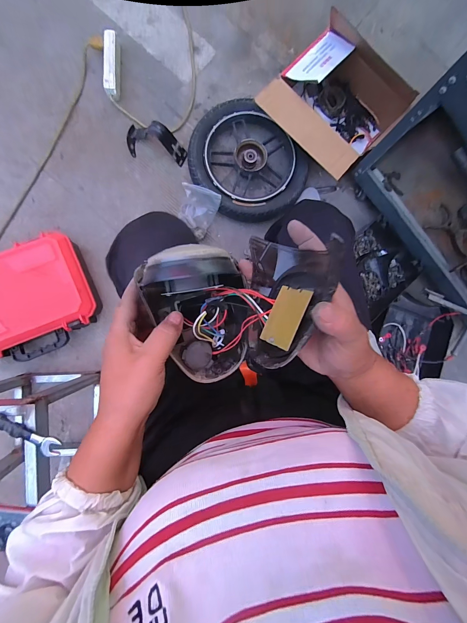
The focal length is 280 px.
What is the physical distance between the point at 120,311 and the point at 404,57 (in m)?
1.305

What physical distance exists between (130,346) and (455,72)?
68.5 centimetres

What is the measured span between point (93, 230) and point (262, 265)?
731 millimetres

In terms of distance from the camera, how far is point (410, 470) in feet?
0.645

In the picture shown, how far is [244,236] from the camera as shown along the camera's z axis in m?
0.859

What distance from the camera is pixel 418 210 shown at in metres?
0.857

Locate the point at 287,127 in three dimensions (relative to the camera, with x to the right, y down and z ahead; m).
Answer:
(0.141, -0.484, 0.724)

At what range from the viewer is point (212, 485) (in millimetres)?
203

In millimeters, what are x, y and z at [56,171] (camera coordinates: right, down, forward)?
(-532, -419, 831)

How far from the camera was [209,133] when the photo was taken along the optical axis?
31.32 inches

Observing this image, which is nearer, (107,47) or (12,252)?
(12,252)

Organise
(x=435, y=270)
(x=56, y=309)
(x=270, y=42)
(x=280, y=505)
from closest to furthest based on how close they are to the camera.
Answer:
(x=280, y=505)
(x=56, y=309)
(x=435, y=270)
(x=270, y=42)

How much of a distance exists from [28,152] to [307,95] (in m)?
0.873

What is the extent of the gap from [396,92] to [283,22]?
1.450ft

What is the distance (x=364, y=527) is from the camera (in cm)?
17.5

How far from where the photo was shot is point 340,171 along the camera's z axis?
0.752 meters

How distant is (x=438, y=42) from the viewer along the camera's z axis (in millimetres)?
932

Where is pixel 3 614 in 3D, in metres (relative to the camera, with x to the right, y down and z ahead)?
(-0.157, 0.206, 0.191)

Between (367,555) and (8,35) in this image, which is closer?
(367,555)

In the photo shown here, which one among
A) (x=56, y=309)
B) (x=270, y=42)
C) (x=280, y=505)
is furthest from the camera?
(x=270, y=42)

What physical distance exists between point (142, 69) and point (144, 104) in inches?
4.62

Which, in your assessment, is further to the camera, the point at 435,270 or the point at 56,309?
the point at 435,270

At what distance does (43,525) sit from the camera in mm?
230
